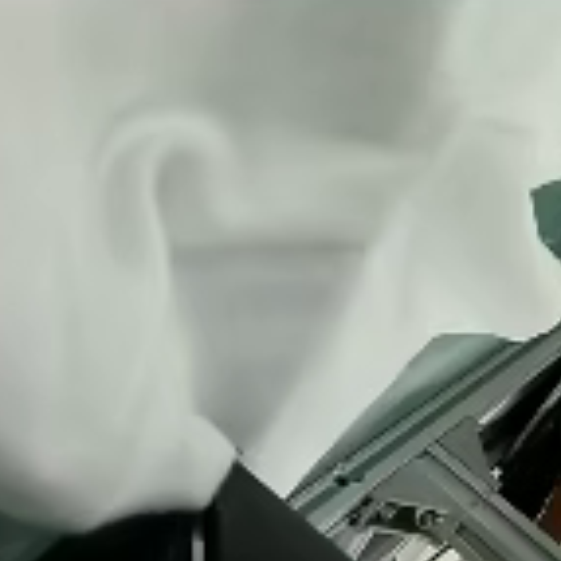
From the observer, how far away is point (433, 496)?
0.35 m

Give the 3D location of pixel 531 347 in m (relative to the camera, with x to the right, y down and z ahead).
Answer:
(0.118, 0.032, 0.453)

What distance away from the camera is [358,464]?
34.9 centimetres

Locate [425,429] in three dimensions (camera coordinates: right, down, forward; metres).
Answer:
(0.057, 0.059, 0.373)

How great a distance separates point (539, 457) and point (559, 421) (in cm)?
2.5

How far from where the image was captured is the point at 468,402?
406mm

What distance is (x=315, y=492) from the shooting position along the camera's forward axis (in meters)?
0.34

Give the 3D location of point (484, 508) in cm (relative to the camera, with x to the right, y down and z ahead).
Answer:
(7.4, 8.3, 34.4)

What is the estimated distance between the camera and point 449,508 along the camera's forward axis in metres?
0.34

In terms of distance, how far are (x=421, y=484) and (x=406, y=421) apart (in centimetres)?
3.1

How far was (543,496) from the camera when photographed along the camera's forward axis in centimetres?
58.3

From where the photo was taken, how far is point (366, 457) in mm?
354

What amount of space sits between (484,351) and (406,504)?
0.09m

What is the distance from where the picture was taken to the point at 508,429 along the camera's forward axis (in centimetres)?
57.4

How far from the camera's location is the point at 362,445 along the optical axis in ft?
1.17
